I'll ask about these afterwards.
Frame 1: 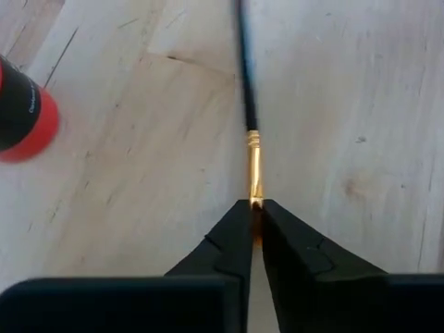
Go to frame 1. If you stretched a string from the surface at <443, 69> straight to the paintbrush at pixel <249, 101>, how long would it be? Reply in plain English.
It comes to 75 mm.
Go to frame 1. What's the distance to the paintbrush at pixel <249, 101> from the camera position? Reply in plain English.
Approximately 110 mm.
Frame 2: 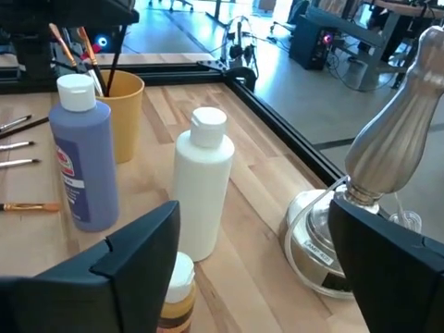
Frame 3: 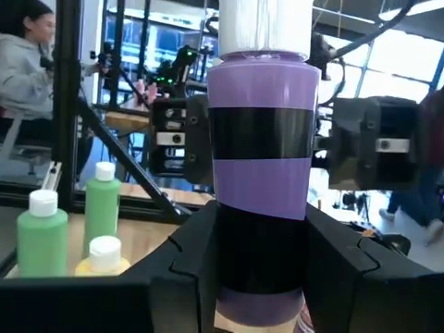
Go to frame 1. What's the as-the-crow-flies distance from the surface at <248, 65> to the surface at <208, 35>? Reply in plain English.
roughly 20 mm
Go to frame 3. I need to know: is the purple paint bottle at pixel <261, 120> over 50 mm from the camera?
yes
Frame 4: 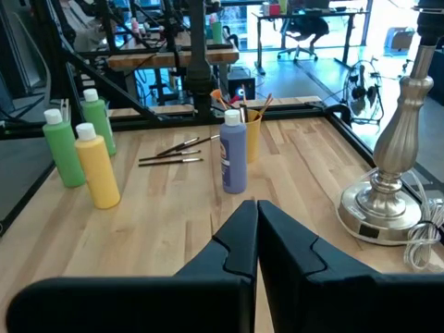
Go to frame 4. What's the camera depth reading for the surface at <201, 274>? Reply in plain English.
It's roughly 58 mm from the lens.
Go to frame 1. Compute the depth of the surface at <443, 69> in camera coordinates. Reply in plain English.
109 mm from the camera.
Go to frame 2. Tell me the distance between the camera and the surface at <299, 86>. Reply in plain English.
It's roughly 2920 mm from the lens.
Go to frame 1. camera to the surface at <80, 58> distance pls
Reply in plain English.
Maybe 119 mm.
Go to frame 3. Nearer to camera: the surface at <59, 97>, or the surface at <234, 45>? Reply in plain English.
The closer one is the surface at <234, 45>.
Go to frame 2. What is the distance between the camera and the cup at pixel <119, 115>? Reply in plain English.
Looks like 370 mm.
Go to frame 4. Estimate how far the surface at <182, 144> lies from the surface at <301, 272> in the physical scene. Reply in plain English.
I'd say 734 mm.
